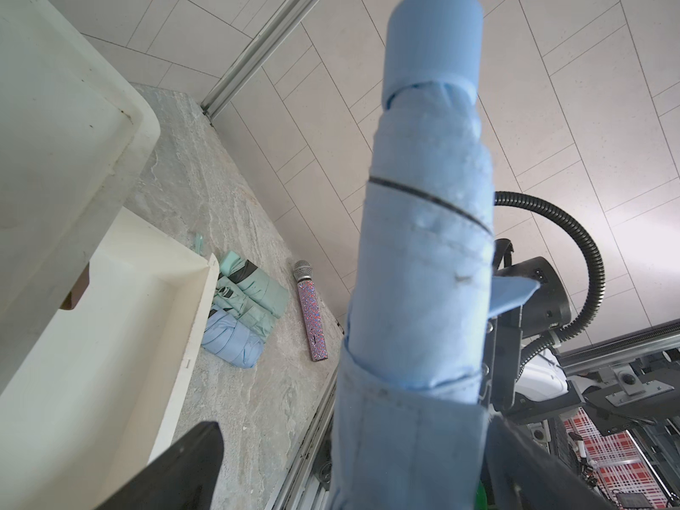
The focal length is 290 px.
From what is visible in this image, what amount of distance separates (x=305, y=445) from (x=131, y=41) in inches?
29.52

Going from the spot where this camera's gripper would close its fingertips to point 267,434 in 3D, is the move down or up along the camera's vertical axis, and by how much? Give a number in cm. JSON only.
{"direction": "down", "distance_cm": 23.7}

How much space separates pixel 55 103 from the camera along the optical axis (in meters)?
0.201

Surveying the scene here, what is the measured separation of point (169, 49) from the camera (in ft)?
1.933

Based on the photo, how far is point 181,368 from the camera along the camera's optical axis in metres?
0.279

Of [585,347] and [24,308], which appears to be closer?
[24,308]

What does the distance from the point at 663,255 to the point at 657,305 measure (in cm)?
11.5

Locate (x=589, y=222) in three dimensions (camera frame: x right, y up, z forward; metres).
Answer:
(0.555, 0.067, 0.604)

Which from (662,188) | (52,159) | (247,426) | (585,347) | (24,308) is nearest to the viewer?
(24,308)

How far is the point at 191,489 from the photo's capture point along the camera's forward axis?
0.250 ft

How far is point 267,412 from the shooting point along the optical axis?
0.505 meters

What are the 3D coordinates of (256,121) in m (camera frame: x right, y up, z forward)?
(-0.214, 0.322, 0.770)

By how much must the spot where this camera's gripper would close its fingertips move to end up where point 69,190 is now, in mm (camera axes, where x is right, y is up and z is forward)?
(-165, 90, 87)

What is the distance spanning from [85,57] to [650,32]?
2.721 ft

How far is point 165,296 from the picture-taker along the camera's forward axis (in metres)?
0.366

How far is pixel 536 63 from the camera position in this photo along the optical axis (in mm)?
565

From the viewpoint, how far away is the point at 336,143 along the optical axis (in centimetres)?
72.5

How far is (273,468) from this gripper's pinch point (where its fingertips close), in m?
0.483

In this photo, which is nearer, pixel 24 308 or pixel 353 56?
pixel 24 308

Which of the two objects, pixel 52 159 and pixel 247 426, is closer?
pixel 52 159

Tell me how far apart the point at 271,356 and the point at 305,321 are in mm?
132

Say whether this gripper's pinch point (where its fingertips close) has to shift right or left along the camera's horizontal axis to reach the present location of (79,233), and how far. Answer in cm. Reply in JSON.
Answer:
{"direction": "left", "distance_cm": 15.1}

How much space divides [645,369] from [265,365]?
89.8 cm

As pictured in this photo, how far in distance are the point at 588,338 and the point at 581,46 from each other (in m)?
0.608

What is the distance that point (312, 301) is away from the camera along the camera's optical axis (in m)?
0.686

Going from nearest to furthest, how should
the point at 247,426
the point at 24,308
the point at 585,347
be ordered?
the point at 24,308 < the point at 247,426 < the point at 585,347

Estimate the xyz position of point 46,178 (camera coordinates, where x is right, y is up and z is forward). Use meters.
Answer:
(-0.168, 0.041, 0.176)
